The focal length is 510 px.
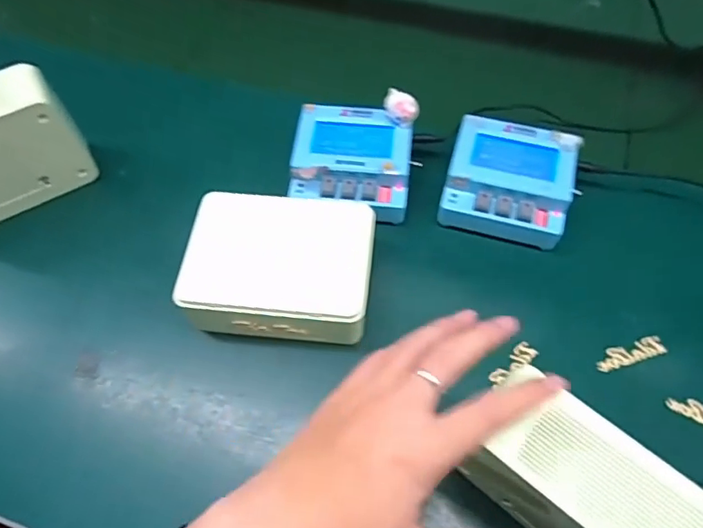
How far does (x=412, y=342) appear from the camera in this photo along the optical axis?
27.6 centimetres

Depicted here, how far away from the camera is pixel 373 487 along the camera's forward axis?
0.751 feet

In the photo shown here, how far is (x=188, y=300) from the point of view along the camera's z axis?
0.381 meters

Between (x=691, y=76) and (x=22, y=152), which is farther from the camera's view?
(x=691, y=76)

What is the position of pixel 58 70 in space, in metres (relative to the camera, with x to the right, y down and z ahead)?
(-0.307, -0.203, 0.539)

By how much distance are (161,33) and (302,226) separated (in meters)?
0.362

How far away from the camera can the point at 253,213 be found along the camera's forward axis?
0.416 meters

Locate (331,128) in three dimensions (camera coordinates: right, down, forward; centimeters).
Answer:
(-1.8, -12.3, 46.8)

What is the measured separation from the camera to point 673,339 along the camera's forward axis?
40.3cm

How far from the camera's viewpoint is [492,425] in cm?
23.9

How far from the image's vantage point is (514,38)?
0.693m

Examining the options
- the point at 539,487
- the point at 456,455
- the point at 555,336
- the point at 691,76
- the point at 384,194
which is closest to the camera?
the point at 456,455

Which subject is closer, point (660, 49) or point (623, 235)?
point (623, 235)

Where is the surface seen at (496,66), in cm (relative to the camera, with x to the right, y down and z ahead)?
(19.3, -26.2, 68.2)

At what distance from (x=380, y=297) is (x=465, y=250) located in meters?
0.088

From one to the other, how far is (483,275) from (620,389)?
13.5 centimetres

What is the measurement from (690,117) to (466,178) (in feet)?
0.969

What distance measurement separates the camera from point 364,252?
39.6 cm

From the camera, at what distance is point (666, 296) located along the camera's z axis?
1.378 feet

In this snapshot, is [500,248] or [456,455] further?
[500,248]

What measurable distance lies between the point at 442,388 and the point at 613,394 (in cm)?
20.6

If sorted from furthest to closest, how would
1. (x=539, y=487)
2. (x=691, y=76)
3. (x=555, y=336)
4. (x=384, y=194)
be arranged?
(x=691, y=76) → (x=384, y=194) → (x=555, y=336) → (x=539, y=487)

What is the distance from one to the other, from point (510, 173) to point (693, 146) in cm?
23.8
